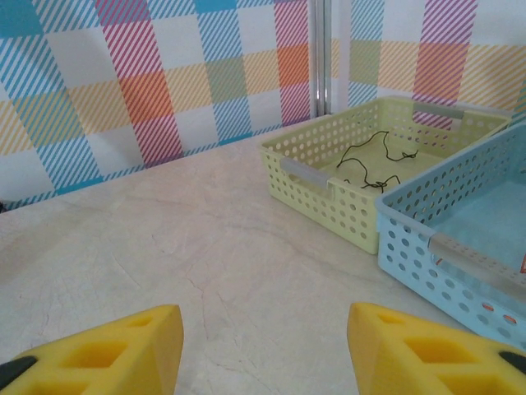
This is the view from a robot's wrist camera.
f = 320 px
How much does the wrist need to advance for the fingertips to be even with the blue basket at (448,248)? Answer in inches.
Approximately 5.1 inches
How much reach is still needed along the approach axis to get level with the yellow-green basket at (329,193)? Answer in inches.
Approximately 10.2 inches
Figure out whether the yellow-green basket at (329,193) lies left or right of the hand.
Right
Looking at the image, how far left or right of the fingertips is the blue basket at (448,248)? Answer in inches.
Right: 5.4 inches
